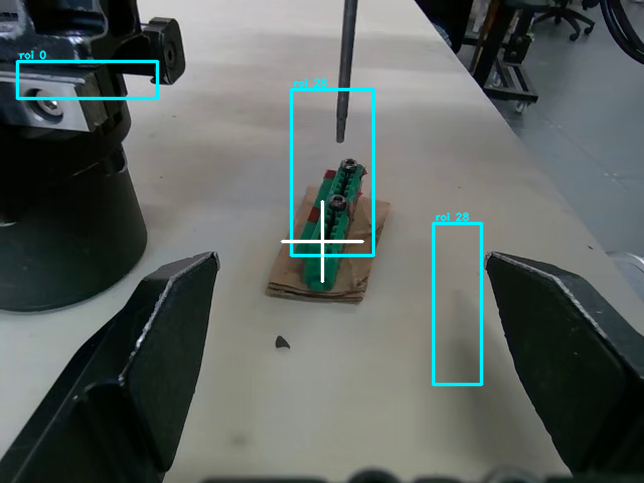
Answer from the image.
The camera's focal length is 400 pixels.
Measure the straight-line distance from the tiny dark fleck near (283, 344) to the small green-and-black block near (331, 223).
Approx. 3.9 centimetres.
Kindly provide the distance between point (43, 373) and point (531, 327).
Approx. 11.3 centimetres.
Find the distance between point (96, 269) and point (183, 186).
Approx. 5.7 centimetres.
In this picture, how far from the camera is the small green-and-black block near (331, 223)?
Approx. 12.3 centimetres.
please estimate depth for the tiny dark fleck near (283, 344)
Approx. 10.5 centimetres.
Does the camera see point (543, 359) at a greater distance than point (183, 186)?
No.
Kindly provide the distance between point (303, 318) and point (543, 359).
Approx. 6.0 centimetres.
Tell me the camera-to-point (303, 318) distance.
Approx. 11.2 centimetres.
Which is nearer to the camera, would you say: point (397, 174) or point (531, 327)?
Point (531, 327).
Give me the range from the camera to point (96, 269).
Approx. 10.7 centimetres.
